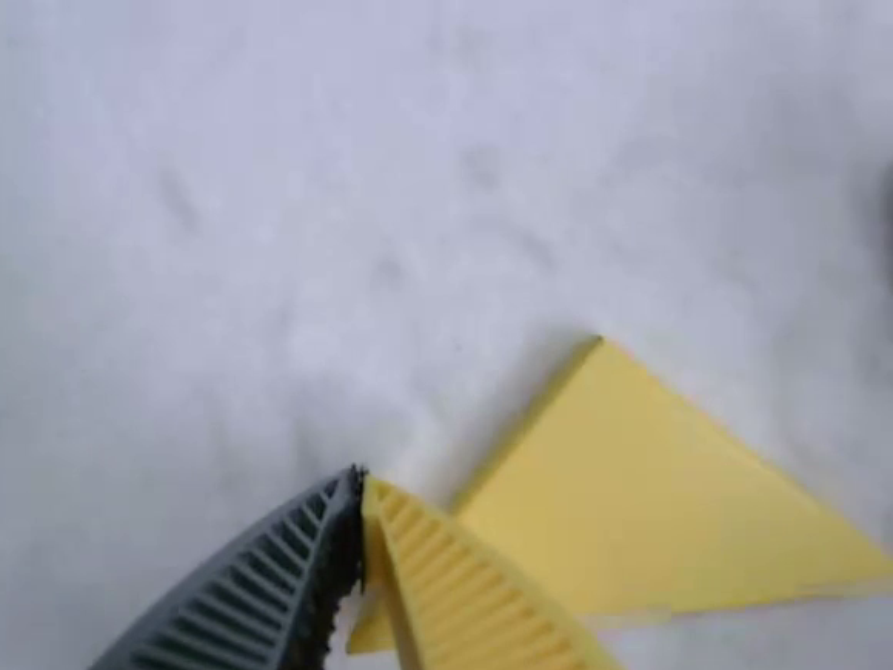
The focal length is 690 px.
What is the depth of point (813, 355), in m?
0.12
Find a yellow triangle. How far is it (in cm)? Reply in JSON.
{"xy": [621, 496], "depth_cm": 11.8}
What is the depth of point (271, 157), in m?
0.12
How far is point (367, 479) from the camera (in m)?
0.12
